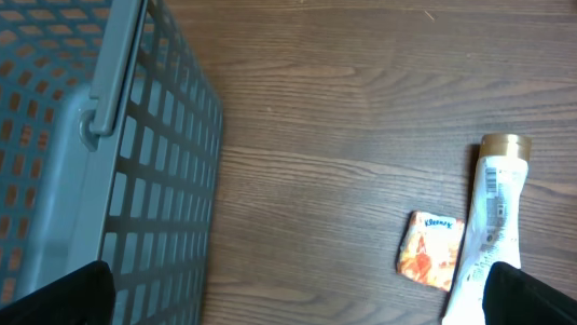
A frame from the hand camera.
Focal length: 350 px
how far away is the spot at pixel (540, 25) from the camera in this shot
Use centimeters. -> Approximately 42.5 cm.
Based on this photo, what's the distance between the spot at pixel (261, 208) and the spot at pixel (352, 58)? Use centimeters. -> About 22.7 cm apart.
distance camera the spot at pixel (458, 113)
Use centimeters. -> It's about 41.9 cm away.
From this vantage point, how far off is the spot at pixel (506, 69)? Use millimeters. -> Looks like 421 mm.
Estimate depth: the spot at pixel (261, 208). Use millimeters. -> 436 mm or so.
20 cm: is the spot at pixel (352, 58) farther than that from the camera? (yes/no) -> Yes
